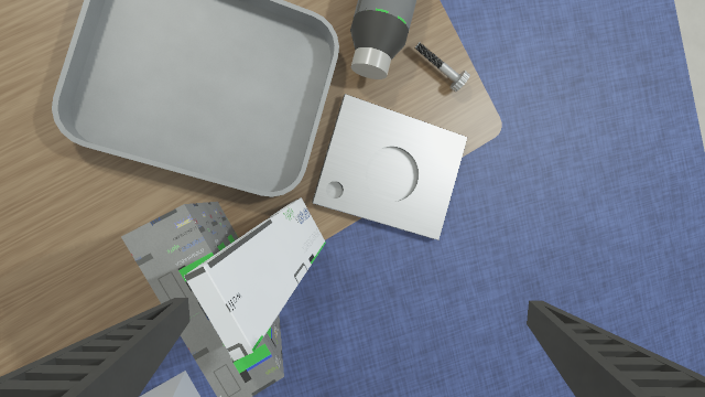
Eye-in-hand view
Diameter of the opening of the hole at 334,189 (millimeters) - 15 millimetres
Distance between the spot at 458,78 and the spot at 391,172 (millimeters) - 100 millimetres
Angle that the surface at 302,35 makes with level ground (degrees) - 0°
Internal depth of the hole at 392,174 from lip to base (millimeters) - 5 millimetres
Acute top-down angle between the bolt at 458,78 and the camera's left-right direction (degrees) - 36°
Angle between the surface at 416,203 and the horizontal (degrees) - 0°
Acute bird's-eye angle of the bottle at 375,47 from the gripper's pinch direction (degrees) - 76°
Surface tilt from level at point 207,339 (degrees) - 0°
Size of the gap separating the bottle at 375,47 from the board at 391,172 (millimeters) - 19 millimetres
